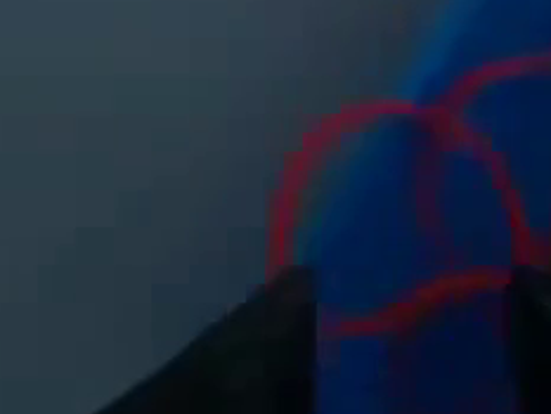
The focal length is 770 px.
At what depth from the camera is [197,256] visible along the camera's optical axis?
160 mm

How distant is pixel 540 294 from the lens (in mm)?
92

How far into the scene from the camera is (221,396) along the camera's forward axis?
0.227ft

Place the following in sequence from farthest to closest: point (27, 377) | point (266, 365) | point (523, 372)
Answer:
1. point (27, 377)
2. point (523, 372)
3. point (266, 365)

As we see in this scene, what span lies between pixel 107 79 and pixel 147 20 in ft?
0.048

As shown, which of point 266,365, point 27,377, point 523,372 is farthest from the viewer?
point 27,377

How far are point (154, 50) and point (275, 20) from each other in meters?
0.026

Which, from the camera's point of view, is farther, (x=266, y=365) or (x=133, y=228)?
(x=133, y=228)

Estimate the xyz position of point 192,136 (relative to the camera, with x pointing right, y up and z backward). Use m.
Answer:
(-0.017, 0.015, -0.160)

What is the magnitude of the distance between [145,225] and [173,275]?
0.012m

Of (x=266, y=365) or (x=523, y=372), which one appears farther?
(x=523, y=372)

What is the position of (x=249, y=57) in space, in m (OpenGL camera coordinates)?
(-0.005, 0.031, -0.161)

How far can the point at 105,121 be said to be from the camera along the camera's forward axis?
158mm

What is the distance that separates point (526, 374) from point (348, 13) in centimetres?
9.3

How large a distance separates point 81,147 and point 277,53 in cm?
4.4

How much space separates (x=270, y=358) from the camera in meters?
0.077

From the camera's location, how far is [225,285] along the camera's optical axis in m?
0.160

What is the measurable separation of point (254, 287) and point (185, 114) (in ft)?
0.125

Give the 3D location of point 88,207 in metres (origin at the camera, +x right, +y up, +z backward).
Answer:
(-0.037, 0.000, -0.158)

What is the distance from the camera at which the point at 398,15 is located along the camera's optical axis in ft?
0.537

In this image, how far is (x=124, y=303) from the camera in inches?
6.25

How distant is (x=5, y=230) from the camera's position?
0.157m
